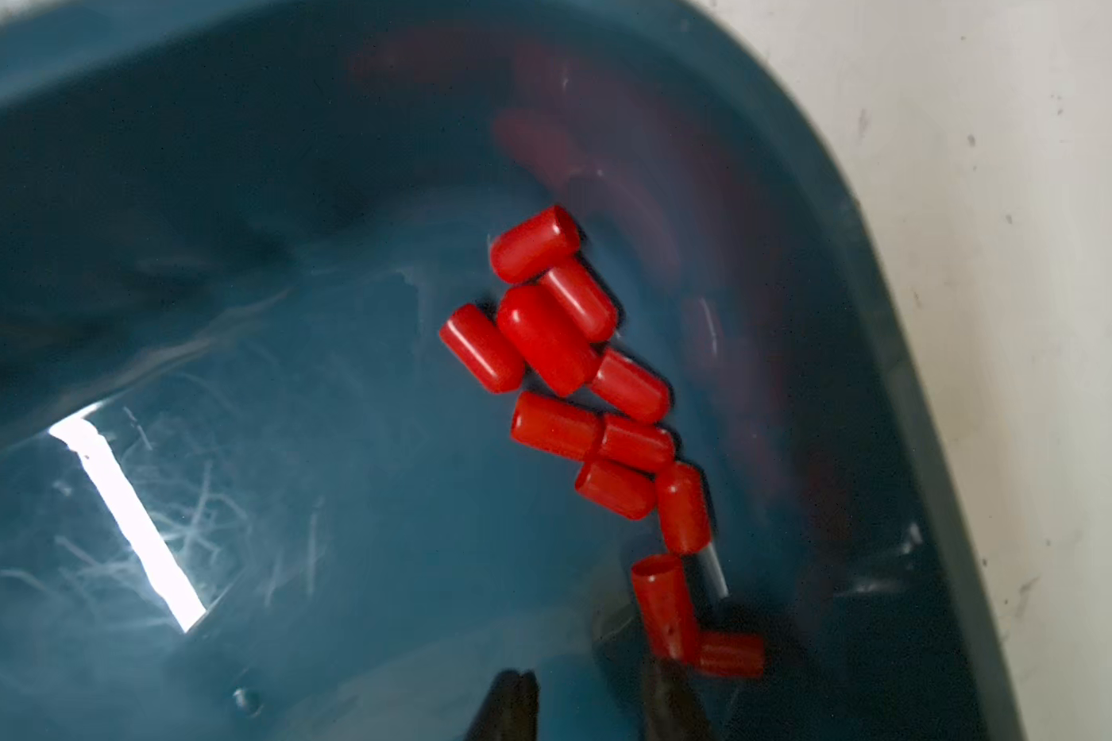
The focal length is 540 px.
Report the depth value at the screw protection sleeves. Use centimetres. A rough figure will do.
roughly 11 cm
